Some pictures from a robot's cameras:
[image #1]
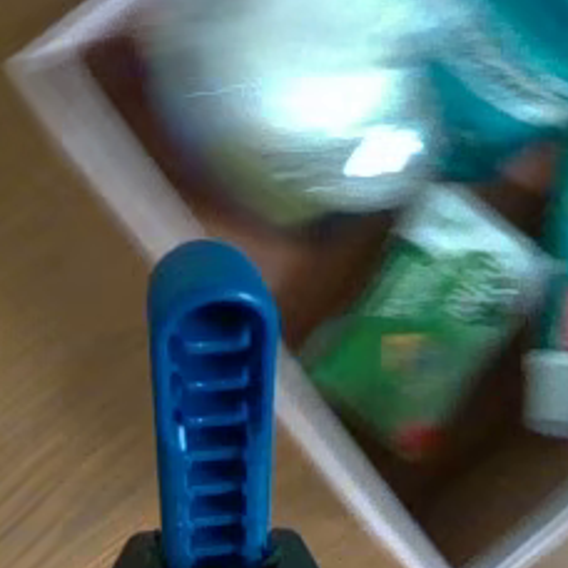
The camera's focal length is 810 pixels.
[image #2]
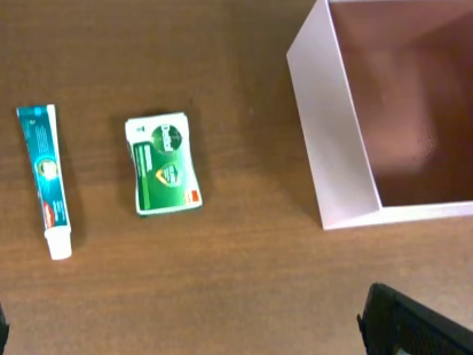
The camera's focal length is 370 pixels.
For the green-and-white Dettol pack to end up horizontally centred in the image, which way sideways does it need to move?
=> Right
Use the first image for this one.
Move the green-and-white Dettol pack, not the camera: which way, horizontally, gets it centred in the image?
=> Left
